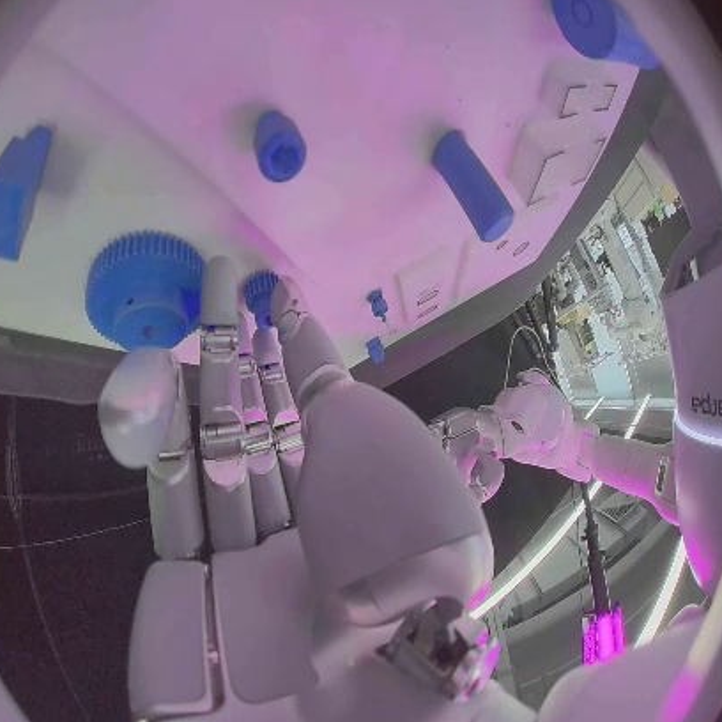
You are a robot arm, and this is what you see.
1. Is it more than 4.5 in from the camera to the surface at (130, 278)? Yes or no?
no
2. Is it more than 4 in from the camera to the surface at (273, 225)? Yes or no?
no
3. Is it more than 1.1 in from the camera to the blue gear at (144, 285)? Yes or no?
yes
4. Is it more than 20 in from the camera to the surface at (492, 261)? Yes or no?
no
5. Is it more than 7.1 in from the camera to the surface at (142, 330)? Yes or no?
no
6. Is it more than 2 in from the camera to the surface at (184, 305)? Yes or no?
yes
